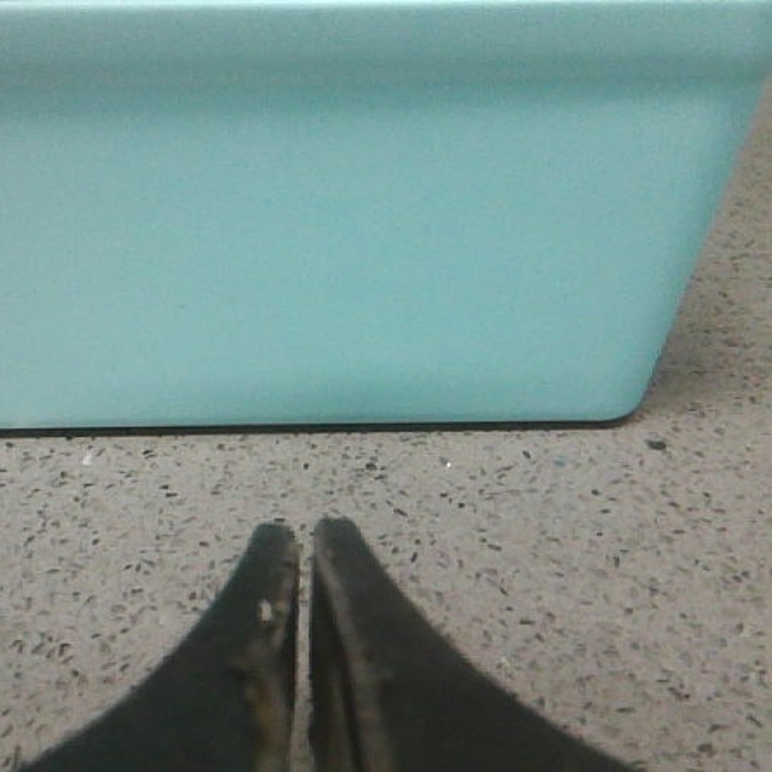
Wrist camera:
Q: For the gripper to line up with the light turquoise-blue box near <32, 212>, what vertical move in the end effector's frame is needed?
A: 4 cm up
Q: Operator question: is the light turquoise-blue box near <32, 212> to the gripper's left in this view? Reply YES or NO.
A: YES
Q: How much further along its pointing direction must the tool tip go to reach the level of the light turquoise-blue box near <32, 212>?
A: about 8 cm
